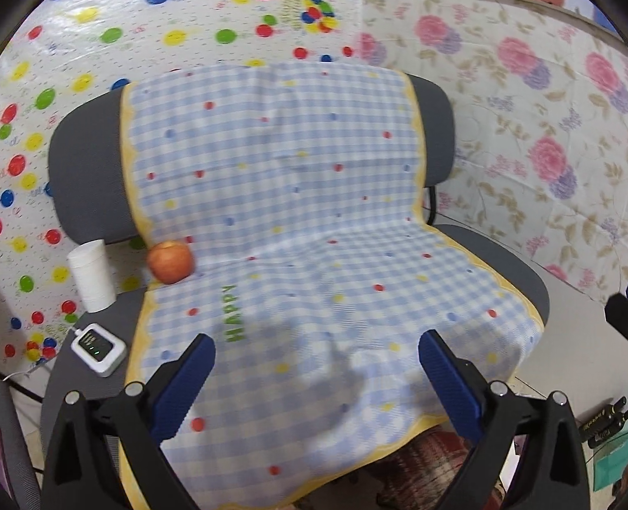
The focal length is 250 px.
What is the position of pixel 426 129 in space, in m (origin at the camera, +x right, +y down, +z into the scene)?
(0.245, -0.281, 0.474)

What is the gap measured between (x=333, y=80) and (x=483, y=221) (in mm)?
539

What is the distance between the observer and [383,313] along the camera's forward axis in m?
0.300

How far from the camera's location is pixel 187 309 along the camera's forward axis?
1.065 feet

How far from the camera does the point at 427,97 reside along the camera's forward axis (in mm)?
457

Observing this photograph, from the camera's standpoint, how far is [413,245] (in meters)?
0.462

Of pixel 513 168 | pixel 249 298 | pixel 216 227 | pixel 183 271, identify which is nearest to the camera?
pixel 249 298

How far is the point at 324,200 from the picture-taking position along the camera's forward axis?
48.1 cm

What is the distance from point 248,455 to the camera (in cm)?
16.3

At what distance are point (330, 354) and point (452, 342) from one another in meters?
0.149

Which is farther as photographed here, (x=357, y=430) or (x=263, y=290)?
(x=263, y=290)

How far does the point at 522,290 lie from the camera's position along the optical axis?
1.071ft

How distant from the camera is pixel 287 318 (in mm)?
293

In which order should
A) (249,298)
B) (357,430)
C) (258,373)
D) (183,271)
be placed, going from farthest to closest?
(183,271) → (249,298) → (258,373) → (357,430)

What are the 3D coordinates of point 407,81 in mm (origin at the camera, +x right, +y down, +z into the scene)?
(206, -391, 442)

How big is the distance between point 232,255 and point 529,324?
0.517 metres

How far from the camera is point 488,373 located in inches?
9.06

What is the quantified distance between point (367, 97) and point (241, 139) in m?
0.260

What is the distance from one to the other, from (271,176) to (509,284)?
452 millimetres

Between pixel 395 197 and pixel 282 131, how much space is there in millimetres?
279

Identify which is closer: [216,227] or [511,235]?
[216,227]

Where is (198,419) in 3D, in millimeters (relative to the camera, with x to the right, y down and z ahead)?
(-112, 156, 188)

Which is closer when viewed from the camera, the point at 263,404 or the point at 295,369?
the point at 263,404
